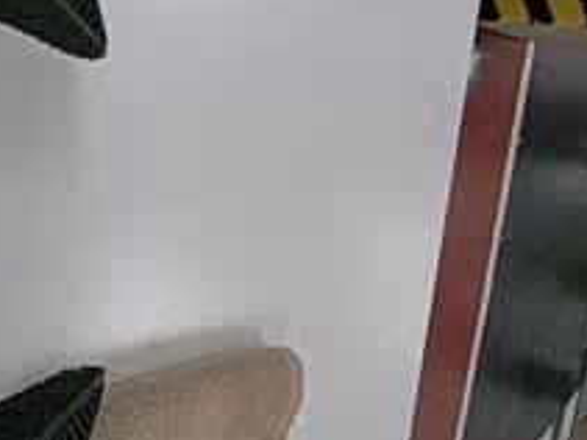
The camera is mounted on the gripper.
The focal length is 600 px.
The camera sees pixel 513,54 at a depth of 2.693 meters.
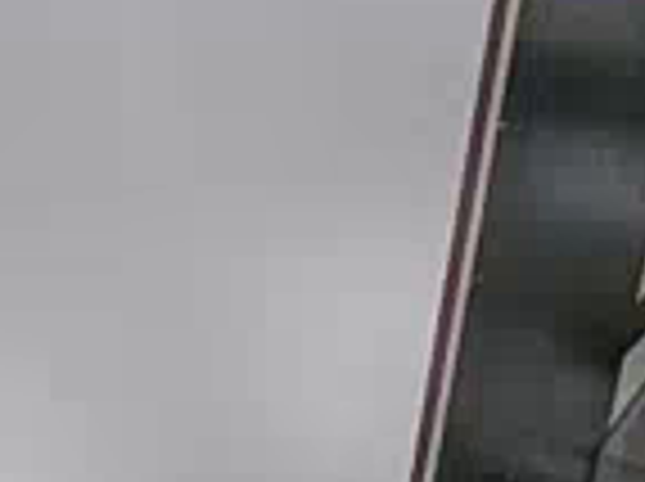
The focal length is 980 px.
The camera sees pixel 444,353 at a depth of 3.146 meters.
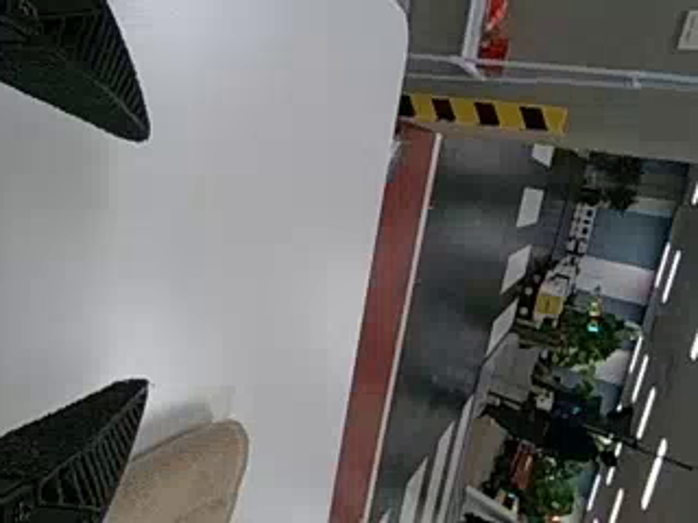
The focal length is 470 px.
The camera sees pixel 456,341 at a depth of 4.796 meters.
